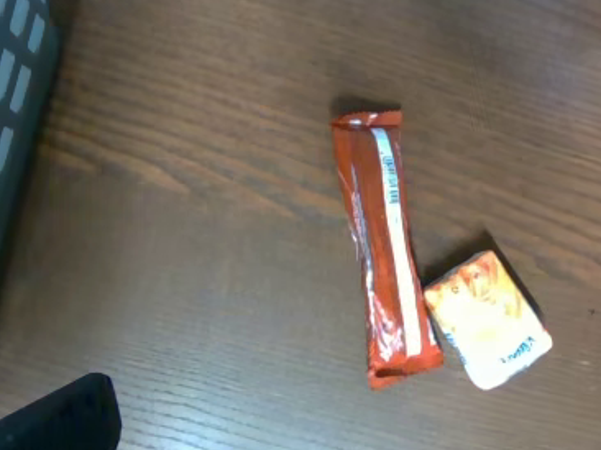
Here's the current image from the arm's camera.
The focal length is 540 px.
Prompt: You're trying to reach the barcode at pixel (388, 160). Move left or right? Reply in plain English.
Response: To center on the barcode at pixel (388, 160), the arm must translate right.

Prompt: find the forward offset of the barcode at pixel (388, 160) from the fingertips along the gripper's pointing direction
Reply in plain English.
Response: The approach depth from the fingertips to the barcode at pixel (388, 160) is about 10.1 inches.

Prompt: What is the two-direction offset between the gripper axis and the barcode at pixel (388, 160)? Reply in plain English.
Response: The in-plane displacement from the gripper axis to the barcode at pixel (388, 160) amounts to 0.5 inches to the right and 1.8 inches down.

